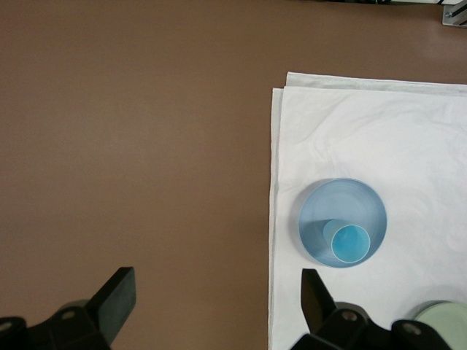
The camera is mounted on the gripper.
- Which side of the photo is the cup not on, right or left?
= left
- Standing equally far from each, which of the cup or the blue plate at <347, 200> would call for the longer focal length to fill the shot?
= the cup
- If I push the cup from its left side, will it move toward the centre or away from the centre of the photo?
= away from the centre
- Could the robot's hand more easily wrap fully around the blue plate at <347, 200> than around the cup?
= no
